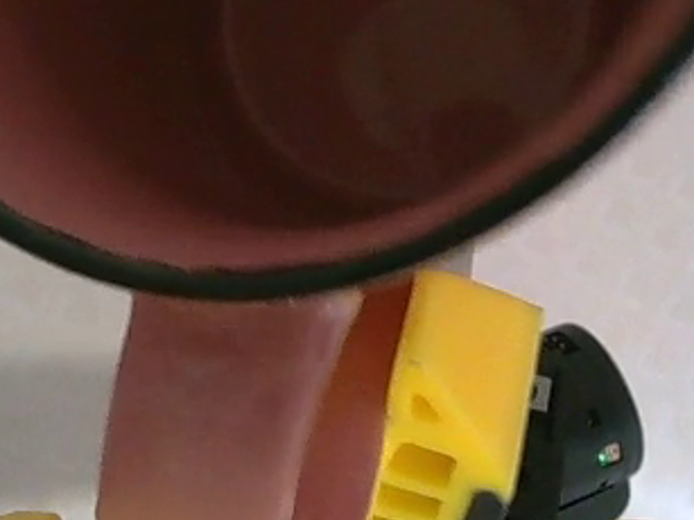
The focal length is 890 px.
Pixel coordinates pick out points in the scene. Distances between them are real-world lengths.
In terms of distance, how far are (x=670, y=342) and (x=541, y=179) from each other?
0.74m

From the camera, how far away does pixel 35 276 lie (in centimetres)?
66.3

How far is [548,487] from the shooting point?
200 millimetres

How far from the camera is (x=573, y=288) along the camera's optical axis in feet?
2.44

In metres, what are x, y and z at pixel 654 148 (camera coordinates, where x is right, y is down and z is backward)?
(0.259, -0.094, -0.753)

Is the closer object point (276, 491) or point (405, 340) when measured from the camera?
point (276, 491)

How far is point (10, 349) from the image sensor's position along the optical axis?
2.165 ft

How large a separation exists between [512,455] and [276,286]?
0.271ft

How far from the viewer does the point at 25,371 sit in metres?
0.66

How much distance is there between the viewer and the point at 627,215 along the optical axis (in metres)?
0.75

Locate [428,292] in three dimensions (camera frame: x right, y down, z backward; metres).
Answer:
(0.012, 0.005, -0.129)

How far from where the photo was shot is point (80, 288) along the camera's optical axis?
2.198ft

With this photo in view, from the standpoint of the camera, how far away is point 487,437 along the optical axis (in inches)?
5.30

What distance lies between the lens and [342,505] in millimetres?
121

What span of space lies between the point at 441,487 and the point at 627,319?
2.129 ft

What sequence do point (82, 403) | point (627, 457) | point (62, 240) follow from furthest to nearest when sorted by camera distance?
1. point (82, 403)
2. point (627, 457)
3. point (62, 240)

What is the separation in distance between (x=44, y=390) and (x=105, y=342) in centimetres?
5.8

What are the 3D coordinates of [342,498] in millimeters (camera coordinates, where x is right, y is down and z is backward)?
(-1, 33, -122)

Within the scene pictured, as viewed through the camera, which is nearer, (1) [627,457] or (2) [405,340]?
(2) [405,340]

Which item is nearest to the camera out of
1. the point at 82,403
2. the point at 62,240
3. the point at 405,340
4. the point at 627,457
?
the point at 62,240

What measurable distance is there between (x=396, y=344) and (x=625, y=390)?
171mm

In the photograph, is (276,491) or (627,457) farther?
(627,457)
